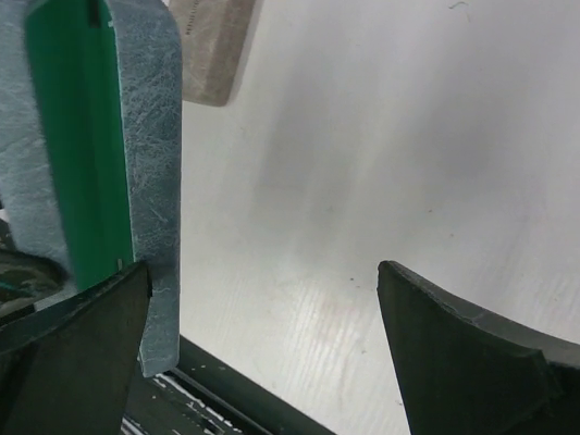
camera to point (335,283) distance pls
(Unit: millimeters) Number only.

311

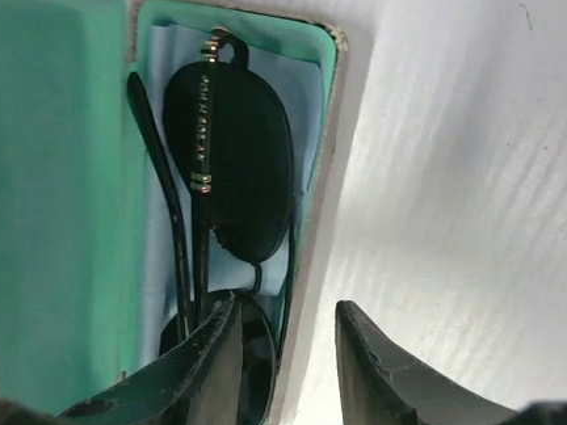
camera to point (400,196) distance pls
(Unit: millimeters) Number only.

164

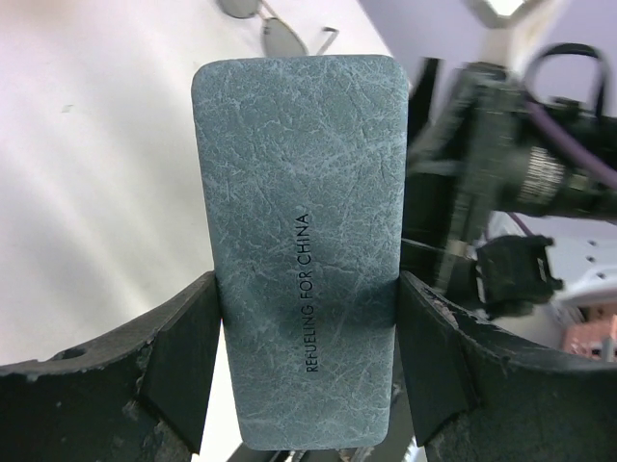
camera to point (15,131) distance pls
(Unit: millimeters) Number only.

277

